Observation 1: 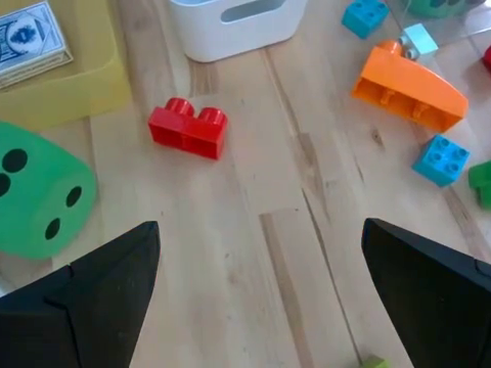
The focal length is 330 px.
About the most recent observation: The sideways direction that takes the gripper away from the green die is right.
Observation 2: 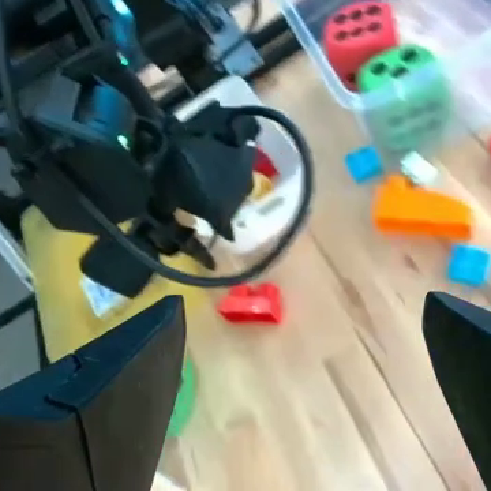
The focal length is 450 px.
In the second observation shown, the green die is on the right.
